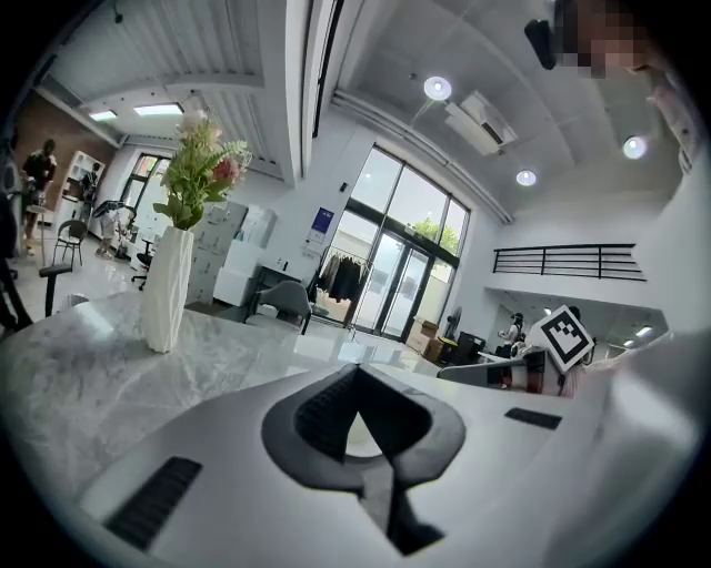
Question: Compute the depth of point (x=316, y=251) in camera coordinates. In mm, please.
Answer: ~3058 mm

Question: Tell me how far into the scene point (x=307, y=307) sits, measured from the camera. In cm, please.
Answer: ~146.6 cm

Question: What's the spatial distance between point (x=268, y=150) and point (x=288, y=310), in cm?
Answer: ~282.9 cm

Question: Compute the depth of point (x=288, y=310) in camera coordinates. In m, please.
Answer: ~1.480 m

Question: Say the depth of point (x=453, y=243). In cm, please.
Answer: ~429.8 cm

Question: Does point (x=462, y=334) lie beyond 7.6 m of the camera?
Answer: no

